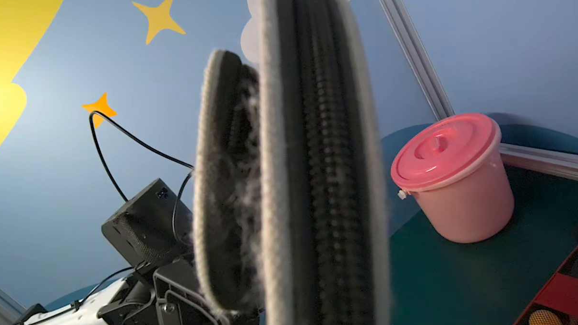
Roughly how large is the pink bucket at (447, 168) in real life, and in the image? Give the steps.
True size: about 24.5 cm
Opposite edges: (439, 121), (463, 242)
Size in pixels = sqrt((463 - 439)^2 + (242 - 121)^2) = 123 px
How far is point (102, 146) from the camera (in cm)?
66.7
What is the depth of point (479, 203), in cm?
60.0
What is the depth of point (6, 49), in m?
0.59
